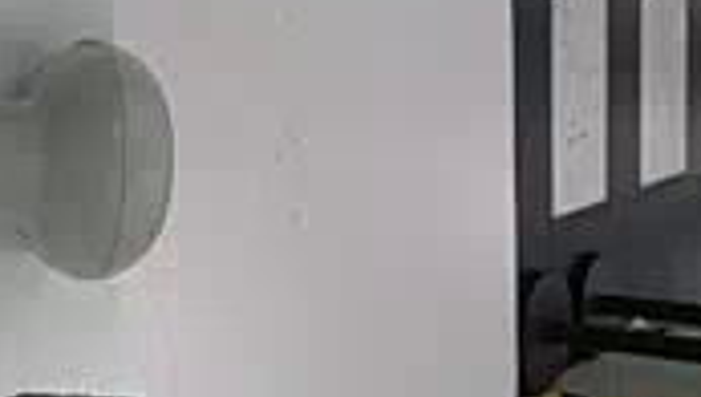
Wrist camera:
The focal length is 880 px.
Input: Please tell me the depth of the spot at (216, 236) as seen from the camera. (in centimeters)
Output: Maybe 36.7 cm.
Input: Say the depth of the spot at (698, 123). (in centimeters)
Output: Looks like 350.9 cm.
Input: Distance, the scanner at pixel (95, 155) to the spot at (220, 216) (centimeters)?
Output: Roughly 12.4 cm.
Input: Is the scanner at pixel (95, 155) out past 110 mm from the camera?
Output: Yes.
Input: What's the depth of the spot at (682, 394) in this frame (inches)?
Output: I'd say 89.5 in.
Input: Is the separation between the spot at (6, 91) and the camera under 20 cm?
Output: No.
